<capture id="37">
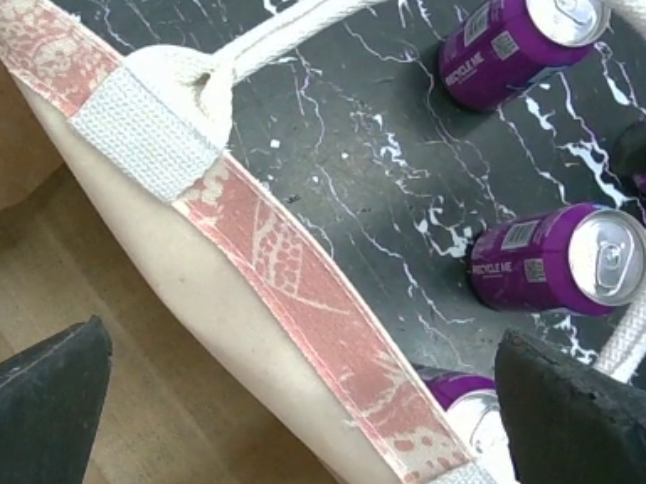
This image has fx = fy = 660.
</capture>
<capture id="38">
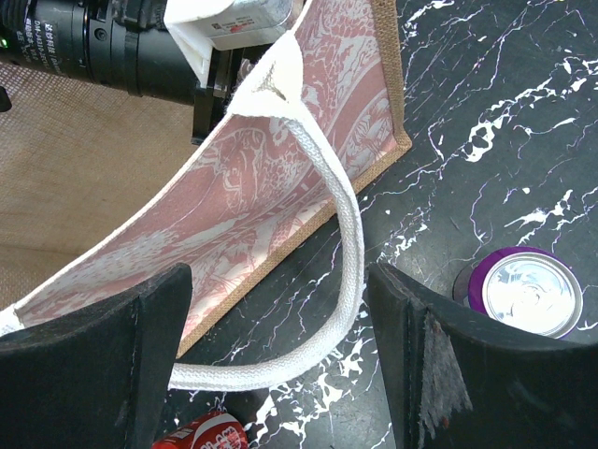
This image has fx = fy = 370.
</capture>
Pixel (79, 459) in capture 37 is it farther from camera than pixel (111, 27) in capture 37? No
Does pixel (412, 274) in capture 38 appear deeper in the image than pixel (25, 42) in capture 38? Yes
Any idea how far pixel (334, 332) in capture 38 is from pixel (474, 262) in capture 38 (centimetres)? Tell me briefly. Looks like 18.9 cm.
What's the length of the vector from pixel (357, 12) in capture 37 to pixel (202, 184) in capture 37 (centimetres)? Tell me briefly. Looks like 31.2 cm.
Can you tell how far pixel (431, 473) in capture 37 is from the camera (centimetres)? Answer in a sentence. Its depth is about 21.1 cm.
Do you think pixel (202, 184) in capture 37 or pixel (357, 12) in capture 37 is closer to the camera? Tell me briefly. Going with pixel (202, 184) in capture 37.
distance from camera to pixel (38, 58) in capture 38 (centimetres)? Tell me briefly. About 18.7 cm.
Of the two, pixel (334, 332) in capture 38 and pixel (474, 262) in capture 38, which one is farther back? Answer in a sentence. I'd go with pixel (474, 262) in capture 38.
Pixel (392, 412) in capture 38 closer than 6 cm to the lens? No
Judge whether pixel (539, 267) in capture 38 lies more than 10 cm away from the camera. Yes
